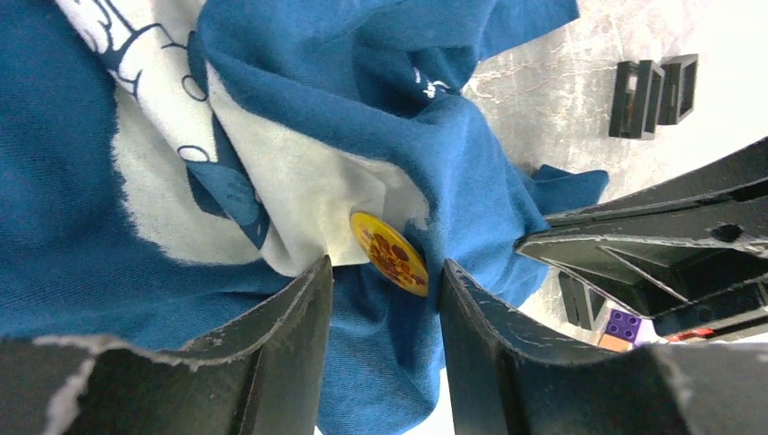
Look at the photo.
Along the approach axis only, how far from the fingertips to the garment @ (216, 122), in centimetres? 2.0
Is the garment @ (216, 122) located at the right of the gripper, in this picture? Nope
